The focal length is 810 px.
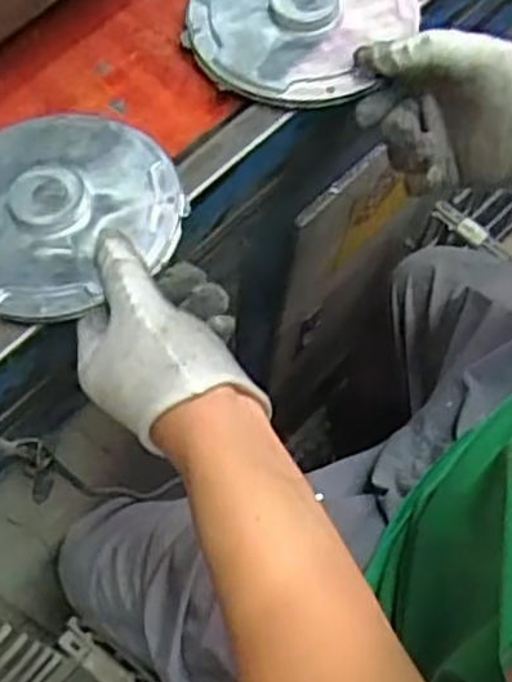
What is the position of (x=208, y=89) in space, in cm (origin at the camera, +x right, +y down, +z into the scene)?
(-3.0, -15.4, 52.7)

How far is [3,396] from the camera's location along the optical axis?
1.462 ft

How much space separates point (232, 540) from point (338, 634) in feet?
0.21

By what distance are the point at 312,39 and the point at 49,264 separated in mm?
224

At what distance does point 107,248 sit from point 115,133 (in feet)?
0.32

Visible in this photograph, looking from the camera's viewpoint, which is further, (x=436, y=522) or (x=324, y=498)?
(x=324, y=498)

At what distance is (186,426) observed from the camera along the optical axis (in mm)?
375

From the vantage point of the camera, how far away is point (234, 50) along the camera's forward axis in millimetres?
534

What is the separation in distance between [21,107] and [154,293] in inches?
7.02

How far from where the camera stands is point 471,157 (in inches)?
21.39

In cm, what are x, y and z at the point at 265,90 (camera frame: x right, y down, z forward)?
(0.5, -15.2, 52.3)

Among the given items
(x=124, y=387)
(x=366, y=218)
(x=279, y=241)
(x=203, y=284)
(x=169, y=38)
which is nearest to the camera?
(x=124, y=387)

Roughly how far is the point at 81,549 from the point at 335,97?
40.8 cm

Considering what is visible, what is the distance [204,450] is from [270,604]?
7.6 centimetres

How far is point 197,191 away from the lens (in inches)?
19.08

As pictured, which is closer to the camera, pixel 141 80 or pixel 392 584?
pixel 392 584

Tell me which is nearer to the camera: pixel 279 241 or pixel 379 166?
pixel 279 241

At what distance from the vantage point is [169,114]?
20.50 inches

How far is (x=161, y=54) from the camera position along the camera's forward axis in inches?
21.49

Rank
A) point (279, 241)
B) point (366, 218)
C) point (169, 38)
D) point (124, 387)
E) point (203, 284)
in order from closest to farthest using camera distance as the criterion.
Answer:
point (124, 387) < point (203, 284) < point (169, 38) < point (279, 241) < point (366, 218)

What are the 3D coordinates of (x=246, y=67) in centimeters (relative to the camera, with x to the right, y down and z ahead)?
(-0.6, -16.6, 52.6)

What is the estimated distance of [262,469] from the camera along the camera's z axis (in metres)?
0.38

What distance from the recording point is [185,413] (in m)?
0.38
